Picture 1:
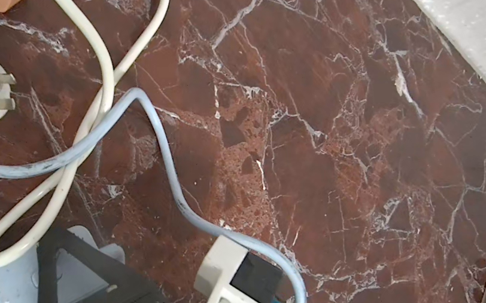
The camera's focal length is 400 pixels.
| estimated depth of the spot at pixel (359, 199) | 50 centimeters. |
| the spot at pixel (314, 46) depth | 47 centimeters. |
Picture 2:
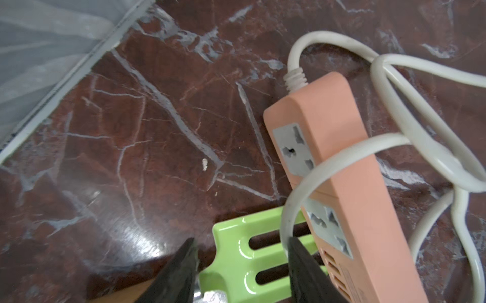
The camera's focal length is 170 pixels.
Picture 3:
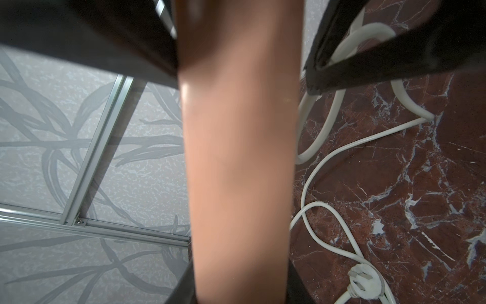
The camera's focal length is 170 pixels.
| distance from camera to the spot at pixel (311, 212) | 33 centimeters. |
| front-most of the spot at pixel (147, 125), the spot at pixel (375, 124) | The spot at pixel (375, 124). |
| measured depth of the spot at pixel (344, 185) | 30 centimeters. |
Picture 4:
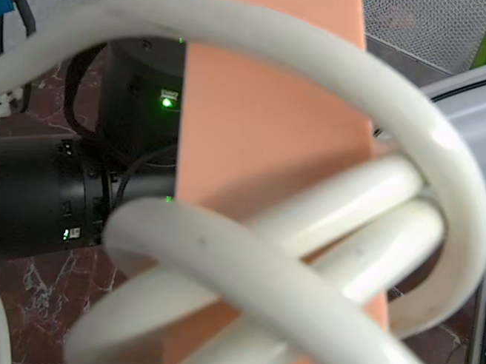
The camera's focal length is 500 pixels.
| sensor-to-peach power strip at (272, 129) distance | 8 centimeters. |
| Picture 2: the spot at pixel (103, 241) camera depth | 12 centimeters. |
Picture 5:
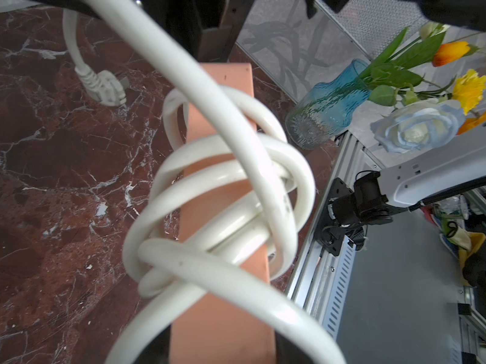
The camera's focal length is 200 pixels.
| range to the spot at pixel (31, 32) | 34 centimeters. |
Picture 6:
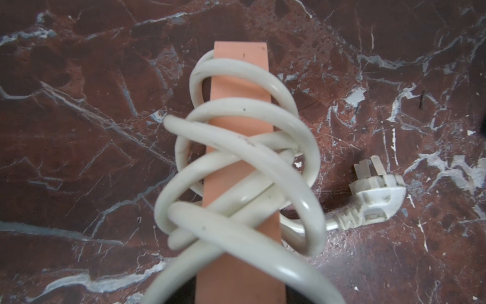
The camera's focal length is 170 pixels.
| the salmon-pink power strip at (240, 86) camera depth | 9 centimeters. |
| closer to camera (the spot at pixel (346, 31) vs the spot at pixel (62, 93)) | The spot at pixel (62, 93). |
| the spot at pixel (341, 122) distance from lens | 15 centimeters. |
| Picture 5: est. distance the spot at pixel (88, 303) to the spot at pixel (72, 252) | 7 centimeters. |
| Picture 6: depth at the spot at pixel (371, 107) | 16 centimeters. |
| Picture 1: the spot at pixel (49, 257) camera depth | 21 centimeters. |
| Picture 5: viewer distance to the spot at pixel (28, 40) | 33 centimeters. |
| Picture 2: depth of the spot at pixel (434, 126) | 14 centimeters. |
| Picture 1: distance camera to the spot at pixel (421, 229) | 57 centimeters. |
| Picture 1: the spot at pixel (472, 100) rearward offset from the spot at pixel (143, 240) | 37 centimeters. |
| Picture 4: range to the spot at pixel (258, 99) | 8 centimeters. |
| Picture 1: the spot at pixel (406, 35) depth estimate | 58 centimeters. |
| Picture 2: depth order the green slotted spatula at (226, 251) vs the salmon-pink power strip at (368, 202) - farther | The green slotted spatula. |
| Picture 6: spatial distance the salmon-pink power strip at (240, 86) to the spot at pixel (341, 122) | 11 centimeters. |
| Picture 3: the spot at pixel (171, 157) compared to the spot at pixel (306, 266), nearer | The spot at pixel (306, 266). |
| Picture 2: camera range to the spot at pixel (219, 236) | 13 centimeters. |
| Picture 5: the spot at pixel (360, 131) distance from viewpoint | 71 centimeters. |
